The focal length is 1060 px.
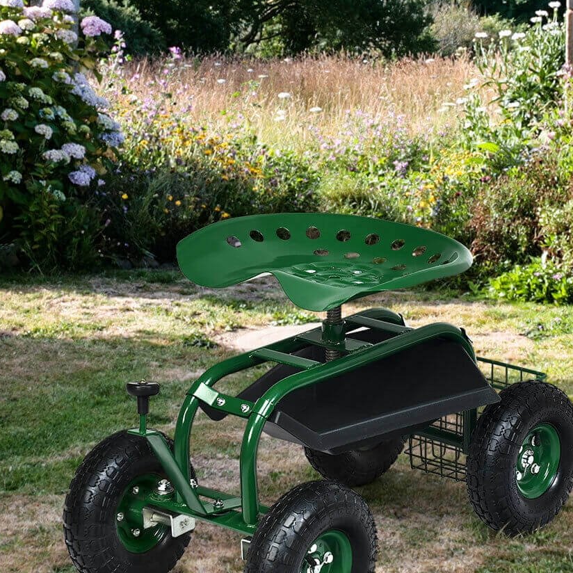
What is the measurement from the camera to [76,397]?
15.1 feet

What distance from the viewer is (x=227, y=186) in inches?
299

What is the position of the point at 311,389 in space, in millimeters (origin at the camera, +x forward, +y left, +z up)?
(2789, -67, -271)

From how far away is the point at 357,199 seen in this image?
7799 mm

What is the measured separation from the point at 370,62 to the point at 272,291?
286 inches

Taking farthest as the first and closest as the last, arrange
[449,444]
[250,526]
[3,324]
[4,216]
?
[4,216] → [3,324] → [449,444] → [250,526]

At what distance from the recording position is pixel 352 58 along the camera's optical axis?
1687cm

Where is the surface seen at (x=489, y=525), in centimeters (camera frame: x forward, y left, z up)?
(322, -62, -74)

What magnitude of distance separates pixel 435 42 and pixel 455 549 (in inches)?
724

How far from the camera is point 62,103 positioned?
6.82 metres

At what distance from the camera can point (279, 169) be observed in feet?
26.3

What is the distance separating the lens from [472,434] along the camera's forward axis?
3.15 m

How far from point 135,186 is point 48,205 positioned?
2.81ft

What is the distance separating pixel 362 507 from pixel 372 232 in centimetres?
88

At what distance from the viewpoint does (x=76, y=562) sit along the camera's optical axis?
2839mm

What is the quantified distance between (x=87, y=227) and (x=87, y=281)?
15.6 inches

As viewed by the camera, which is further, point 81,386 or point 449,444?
point 81,386

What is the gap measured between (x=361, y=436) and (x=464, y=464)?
0.83 m

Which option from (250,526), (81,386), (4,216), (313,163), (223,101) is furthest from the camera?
(223,101)

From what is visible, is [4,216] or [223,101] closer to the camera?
[4,216]

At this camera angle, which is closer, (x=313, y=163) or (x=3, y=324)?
(x=3, y=324)

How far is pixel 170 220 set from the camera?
7.22 meters

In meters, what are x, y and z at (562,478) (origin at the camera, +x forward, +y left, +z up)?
(3.31, -0.88, -0.61)
